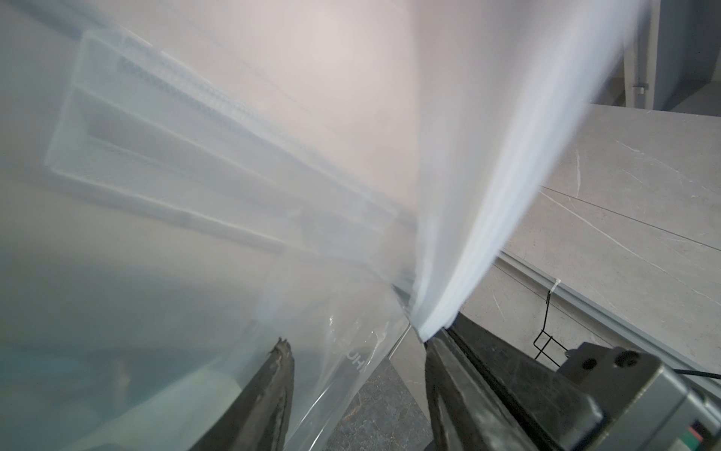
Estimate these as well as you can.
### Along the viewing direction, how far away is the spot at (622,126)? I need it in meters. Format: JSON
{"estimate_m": 0.627}

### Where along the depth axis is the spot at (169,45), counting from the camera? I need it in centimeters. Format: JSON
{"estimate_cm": 32.7}

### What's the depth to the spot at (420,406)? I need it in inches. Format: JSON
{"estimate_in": 28.4}

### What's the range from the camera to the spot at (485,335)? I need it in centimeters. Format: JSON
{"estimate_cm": 9.6}

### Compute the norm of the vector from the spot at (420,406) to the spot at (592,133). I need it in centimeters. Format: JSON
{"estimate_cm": 84.2}

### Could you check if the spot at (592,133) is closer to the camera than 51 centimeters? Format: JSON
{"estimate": false}

